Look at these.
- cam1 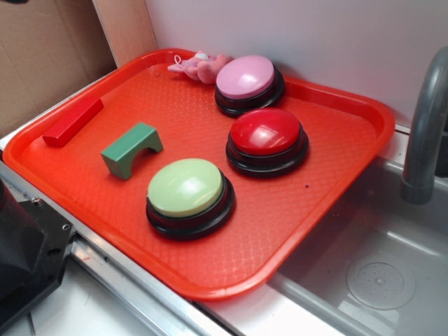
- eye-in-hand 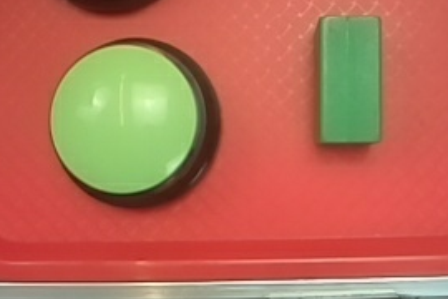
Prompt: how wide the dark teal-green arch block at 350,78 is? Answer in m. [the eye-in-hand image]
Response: 0.030

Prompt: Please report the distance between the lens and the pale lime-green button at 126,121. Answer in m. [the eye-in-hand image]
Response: 0.255

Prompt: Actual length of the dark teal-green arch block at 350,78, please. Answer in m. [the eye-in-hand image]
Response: 0.060

